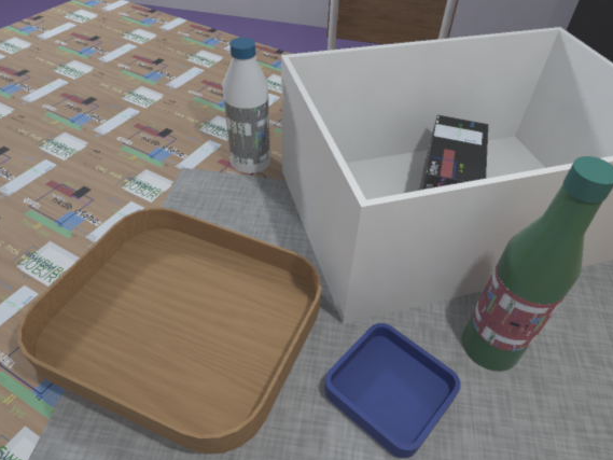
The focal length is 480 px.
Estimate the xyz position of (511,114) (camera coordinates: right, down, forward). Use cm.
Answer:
(30.6, -17.2, 71.4)

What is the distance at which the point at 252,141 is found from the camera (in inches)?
24.99

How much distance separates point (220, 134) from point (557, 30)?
1.593 ft

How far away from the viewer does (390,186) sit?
65.6 centimetres

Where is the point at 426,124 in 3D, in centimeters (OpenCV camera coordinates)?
(17.0, -14.9, 68.0)

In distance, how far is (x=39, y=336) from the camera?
1.577 feet

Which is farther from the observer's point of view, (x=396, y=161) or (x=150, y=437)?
(x=396, y=161)

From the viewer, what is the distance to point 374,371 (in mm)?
464

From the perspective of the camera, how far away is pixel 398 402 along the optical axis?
1.452ft

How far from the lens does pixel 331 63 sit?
1.872ft

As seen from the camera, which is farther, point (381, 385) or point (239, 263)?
point (239, 263)

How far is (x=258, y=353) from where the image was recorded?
474mm

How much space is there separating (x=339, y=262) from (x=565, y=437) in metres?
0.26

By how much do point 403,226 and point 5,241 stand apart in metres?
0.47

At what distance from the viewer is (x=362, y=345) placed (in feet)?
1.55

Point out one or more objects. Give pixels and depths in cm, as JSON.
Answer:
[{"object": "tray", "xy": [177, 326], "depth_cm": 49.3}, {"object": "bottle", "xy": [537, 269], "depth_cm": 37.0}]

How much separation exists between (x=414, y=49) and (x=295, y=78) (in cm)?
17.0

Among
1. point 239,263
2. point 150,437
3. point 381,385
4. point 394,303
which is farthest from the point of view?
point 239,263
